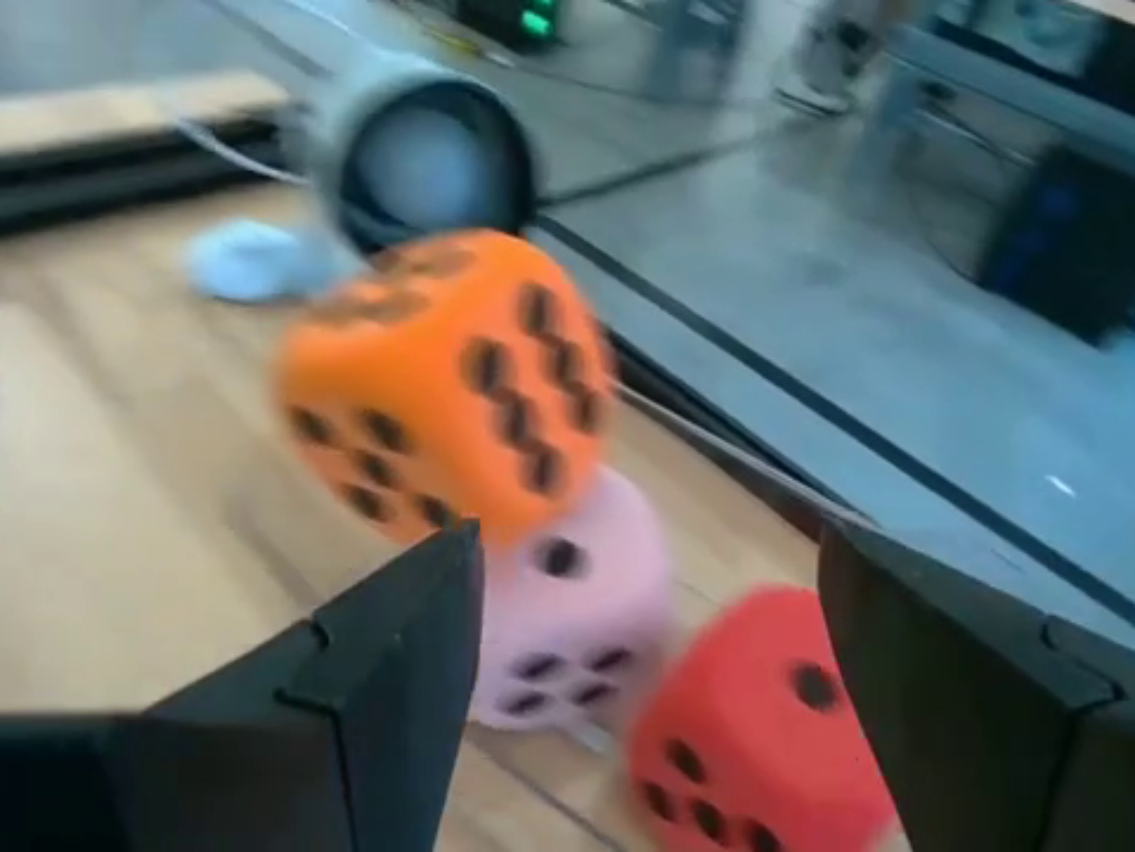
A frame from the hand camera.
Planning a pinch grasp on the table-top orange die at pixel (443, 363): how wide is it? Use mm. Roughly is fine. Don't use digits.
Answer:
one hundred two millimetres
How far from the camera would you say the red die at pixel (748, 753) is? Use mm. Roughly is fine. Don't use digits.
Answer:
two hundred thirty-one millimetres
